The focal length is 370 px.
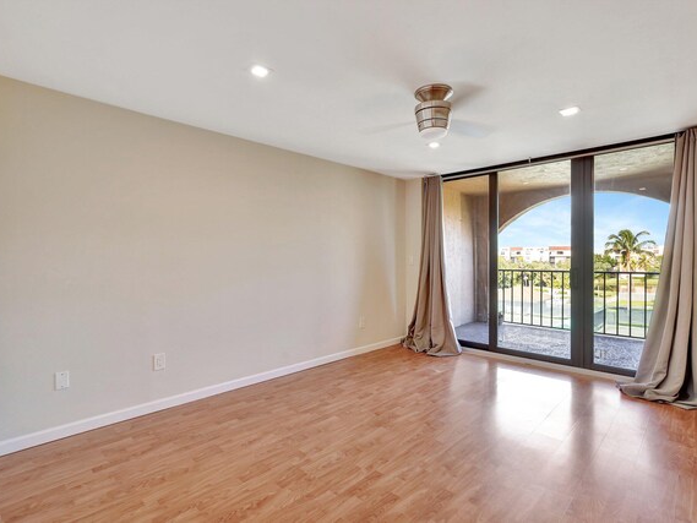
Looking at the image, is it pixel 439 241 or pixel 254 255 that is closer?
pixel 254 255

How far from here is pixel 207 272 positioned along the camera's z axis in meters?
3.25

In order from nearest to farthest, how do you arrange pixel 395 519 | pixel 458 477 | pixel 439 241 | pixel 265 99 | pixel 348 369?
pixel 395 519, pixel 458 477, pixel 265 99, pixel 348 369, pixel 439 241

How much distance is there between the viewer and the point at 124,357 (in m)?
2.79

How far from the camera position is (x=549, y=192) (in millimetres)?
4188

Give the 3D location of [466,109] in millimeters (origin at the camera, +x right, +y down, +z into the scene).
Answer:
(867, -1118, 2716)

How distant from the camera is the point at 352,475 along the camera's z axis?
6.79 feet

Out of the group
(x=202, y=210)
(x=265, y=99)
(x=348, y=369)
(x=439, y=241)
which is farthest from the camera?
(x=439, y=241)

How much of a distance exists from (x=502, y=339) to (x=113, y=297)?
4103 millimetres

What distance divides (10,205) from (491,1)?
2.92 metres

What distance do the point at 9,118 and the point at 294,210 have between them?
223 centimetres

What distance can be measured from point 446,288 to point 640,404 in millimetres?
2207

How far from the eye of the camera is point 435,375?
3.79 metres

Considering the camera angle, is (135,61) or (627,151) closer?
(135,61)

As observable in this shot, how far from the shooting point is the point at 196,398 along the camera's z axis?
10.4 ft

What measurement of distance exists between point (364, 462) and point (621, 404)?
2284 mm

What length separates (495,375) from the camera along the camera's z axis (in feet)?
12.4

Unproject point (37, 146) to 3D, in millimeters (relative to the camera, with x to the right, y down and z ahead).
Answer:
(-2012, -746, 2442)

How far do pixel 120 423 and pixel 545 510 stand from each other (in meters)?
2.79

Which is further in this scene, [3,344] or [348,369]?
[348,369]

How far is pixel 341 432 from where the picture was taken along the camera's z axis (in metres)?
2.57

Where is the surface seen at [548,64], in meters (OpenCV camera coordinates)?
(1.13, -1.12, 2.09)

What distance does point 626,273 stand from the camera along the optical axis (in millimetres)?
3848
